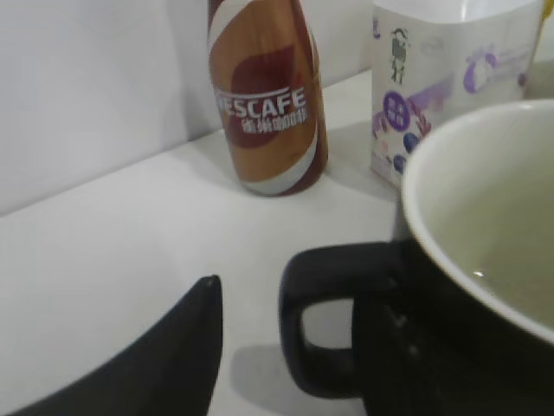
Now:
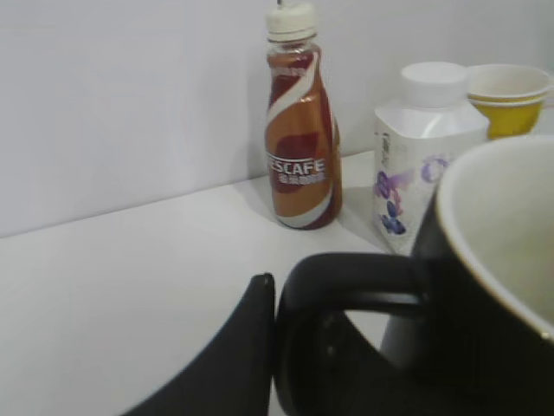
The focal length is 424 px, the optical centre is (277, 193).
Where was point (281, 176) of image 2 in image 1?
[245, 123]
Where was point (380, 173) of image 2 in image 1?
[389, 96]
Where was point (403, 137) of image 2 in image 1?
[436, 25]
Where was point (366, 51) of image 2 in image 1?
out of view
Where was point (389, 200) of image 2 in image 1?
[408, 132]
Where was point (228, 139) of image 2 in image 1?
[152, 89]
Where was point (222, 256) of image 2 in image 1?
[177, 252]
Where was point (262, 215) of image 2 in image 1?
[221, 185]
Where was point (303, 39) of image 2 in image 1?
out of view
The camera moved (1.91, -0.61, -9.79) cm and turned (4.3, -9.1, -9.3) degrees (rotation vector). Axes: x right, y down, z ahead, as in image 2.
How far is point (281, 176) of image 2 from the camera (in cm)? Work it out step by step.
Same point in image 1: (245, 123)
Lens distortion: small
With the camera's turn undone = (245, 123) rotated by (-4.3, 9.1, 9.3) degrees = (321, 156)
Shift in x = 321 − 281 = 40 px
Pixels from centre = 321 − 277 = 44 px
Depth = (focal length × move right − pixels from centre × move ahead) ÷ shift = (424 × 1.91 − 44 × (-9.79)) ÷ 40 = (809.84 − (-430.76)) ÷ 40 = 1240.6 ÷ 40 = 31.0 cm
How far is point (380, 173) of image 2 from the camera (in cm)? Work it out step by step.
Same point in image 1: (389, 96)
Lens distortion: small
With the camera's turn undone = (389, 96) rotated by (-4.3, 9.1, 9.3) degrees = (475, 150)
Shift in x = 475 − 380 = 95 px
Pixels from centre = 475 − 277 = 198 px
Depth = (focal length × move right − pixels from centre × move ahead) ÷ shift = (424 × 1.91 − 198 × (-9.79)) ÷ 95 = (809.84 − (-1938.42)) ÷ 95 = 2748.26 ÷ 95 = 28.9 cm
